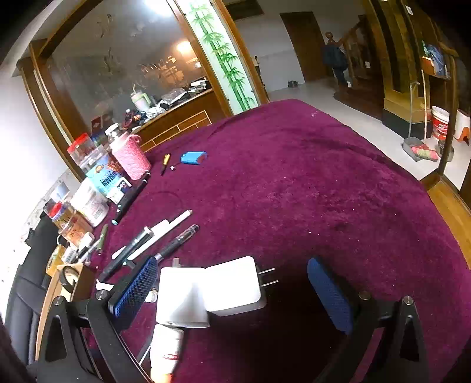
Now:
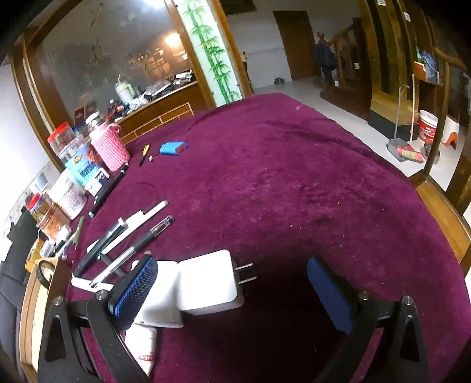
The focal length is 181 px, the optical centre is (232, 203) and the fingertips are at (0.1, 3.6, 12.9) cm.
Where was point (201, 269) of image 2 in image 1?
[226, 273]
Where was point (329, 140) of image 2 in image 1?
[345, 147]
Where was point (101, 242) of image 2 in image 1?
[127, 249]
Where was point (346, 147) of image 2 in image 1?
[361, 154]
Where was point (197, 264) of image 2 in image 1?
[222, 269]
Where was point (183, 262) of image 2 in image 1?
[210, 267]
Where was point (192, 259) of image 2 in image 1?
[218, 265]
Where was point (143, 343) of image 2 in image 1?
[170, 343]
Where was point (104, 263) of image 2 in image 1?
[131, 268]
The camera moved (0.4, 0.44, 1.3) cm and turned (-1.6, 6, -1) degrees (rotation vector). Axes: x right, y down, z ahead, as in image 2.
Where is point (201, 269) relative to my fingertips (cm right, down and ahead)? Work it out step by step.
Same point in image 1: (226, 273)
Lens distortion: small
Corrected for the turn = (226, 273) rotated by (1.6, -6, 1) degrees = (206, 268)
Shift in x = 206 - 201 = 5 px, too small to triangulate
Depth ≈ 13.7 cm
Right of the camera ≈ -2.5 cm
Down from the camera ≈ 5.3 cm
Offset = (right, down, depth) - fingertips = (-2.5, 5.3, 13.7) - (0.1, 3.6, 12.9) = (-2.6, 1.7, 0.8) cm
Is that point where the fingertips would close? maybe
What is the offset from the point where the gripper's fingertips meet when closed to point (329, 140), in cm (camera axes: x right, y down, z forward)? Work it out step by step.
Same point in image 1: (345, 147)
Lens distortion: too large to triangulate
Depth ≈ 23.4 cm
Right of the camera ≈ 14.7 cm
Down from the camera ≈ -9.5 cm
Offset = (right, down, depth) - fingertips = (14.7, -9.5, 23.4) - (0.1, 3.6, 12.9) = (14.6, -13.1, 10.5) cm
Is that point where the fingertips would close? no
